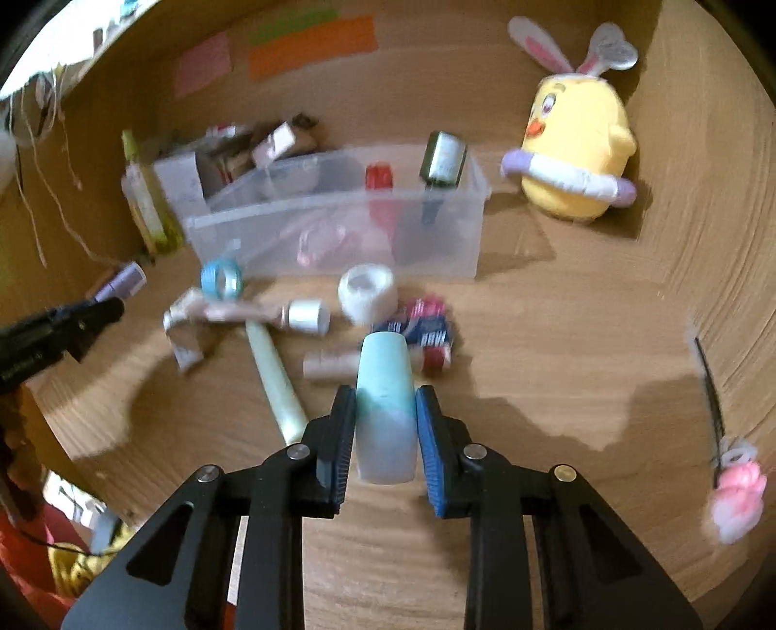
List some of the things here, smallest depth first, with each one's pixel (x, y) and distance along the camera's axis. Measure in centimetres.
1. pale green tube: [291, 419], 14.3 cm
2. white tape roll: [367, 293], 19.1 cm
3. yellow chick plush toy: [578, 143], 20.1 cm
4. clear plastic bin: [315, 214], 20.5 cm
5. blue tape roll: [221, 278], 23.6 cm
6. yellow liquid bottle: [161, 232], 35.5 cm

